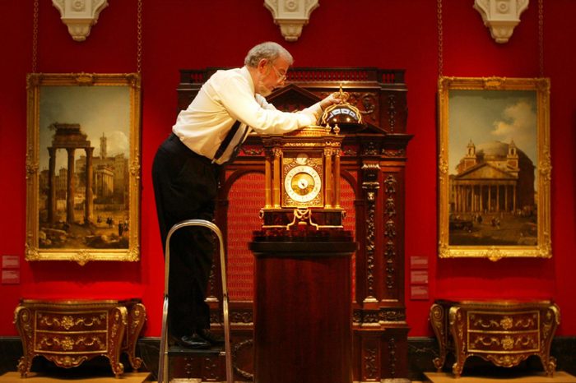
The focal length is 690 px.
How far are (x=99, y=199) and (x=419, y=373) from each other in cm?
348

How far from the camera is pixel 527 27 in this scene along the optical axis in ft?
22.5

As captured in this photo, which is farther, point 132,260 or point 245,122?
point 132,260

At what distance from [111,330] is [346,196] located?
95.5 inches

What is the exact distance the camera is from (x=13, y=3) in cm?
678

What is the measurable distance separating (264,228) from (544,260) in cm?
405

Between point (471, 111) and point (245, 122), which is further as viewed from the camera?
point (471, 111)

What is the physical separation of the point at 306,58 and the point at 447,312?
2.78 meters

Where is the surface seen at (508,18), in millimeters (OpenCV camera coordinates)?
(2152, -1687, 6715)

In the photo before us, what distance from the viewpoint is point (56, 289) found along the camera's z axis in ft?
21.9

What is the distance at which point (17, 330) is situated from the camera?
21.1 ft

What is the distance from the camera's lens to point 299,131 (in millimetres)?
3873

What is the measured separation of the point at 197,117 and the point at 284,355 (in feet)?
4.24

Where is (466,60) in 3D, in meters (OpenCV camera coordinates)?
(1.77, -1.30, 6.84)

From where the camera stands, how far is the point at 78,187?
667 centimetres

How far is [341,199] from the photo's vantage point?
637 cm

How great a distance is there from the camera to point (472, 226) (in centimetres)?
672

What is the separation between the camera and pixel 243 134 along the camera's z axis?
144 inches

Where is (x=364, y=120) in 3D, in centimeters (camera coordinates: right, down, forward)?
(70, -66, 636)

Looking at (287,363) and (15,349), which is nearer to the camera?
(287,363)

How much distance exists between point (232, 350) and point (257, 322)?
2564mm
